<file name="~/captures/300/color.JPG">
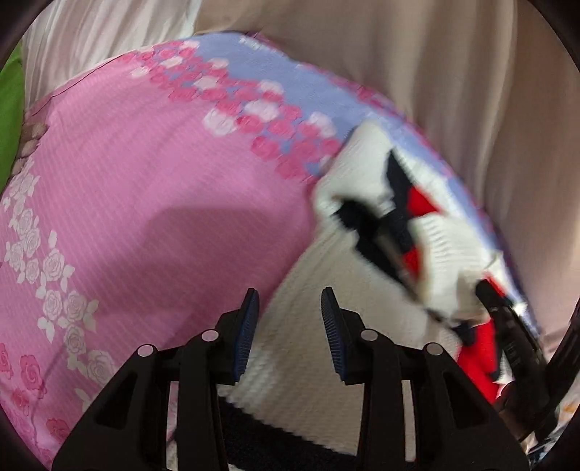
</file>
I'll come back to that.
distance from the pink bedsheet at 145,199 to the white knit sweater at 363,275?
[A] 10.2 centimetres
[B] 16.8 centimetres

B

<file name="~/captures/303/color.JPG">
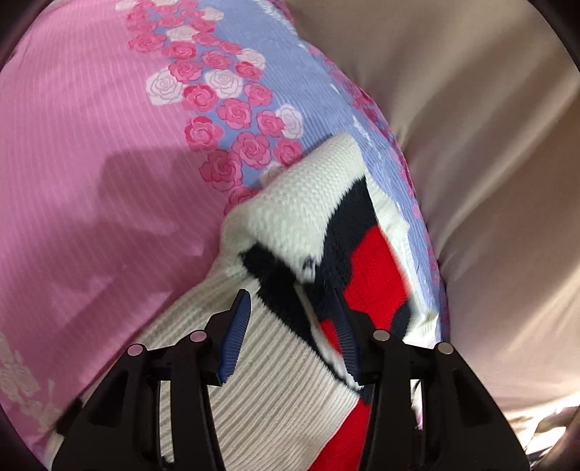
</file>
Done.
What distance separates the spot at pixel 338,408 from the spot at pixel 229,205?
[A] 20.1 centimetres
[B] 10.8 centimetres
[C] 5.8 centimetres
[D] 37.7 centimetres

A

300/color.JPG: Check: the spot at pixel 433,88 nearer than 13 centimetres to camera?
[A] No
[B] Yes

A

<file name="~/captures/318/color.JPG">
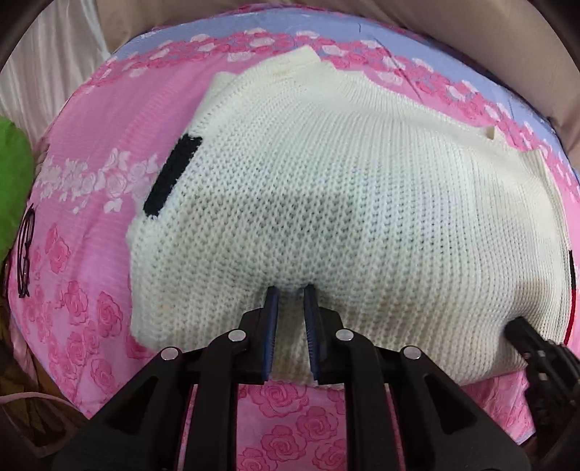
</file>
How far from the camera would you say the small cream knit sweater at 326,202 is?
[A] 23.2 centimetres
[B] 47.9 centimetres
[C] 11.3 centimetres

C

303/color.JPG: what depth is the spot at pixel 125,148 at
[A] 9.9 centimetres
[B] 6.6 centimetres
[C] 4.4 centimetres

A

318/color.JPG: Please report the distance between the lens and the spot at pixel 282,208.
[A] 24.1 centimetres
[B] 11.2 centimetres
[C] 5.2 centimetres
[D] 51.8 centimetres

B

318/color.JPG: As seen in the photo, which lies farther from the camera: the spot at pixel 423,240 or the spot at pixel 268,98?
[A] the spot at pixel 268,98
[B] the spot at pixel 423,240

A

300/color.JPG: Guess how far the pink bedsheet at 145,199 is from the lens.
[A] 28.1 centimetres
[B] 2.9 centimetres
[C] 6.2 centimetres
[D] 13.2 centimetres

D

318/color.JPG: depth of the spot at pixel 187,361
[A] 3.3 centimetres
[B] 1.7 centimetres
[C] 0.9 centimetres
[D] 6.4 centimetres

D

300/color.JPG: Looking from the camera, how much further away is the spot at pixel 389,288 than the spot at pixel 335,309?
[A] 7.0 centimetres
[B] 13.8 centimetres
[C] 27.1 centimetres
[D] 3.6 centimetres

A

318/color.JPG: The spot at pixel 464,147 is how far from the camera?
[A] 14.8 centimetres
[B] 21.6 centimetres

A

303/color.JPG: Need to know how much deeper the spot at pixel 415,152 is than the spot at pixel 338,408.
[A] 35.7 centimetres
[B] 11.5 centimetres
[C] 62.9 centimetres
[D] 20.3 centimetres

D

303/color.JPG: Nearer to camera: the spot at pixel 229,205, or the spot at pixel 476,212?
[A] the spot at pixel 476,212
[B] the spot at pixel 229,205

B

